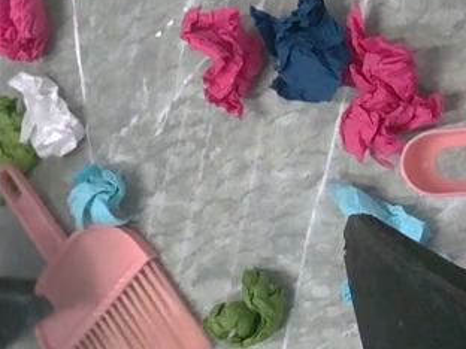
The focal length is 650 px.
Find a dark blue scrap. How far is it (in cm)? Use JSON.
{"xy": [305, 38], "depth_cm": 31.4}
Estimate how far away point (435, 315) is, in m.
0.096
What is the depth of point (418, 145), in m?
0.252
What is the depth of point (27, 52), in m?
0.438
